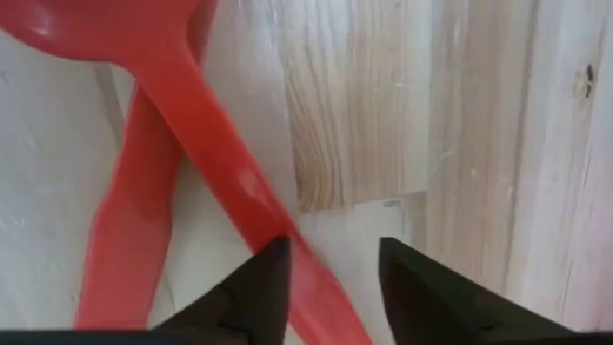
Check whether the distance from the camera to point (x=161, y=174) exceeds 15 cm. no
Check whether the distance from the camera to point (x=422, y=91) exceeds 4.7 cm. yes
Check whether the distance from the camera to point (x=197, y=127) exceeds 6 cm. yes
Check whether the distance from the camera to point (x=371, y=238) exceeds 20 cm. no
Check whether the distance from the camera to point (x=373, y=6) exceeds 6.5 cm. yes
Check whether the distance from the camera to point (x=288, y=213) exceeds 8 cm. yes
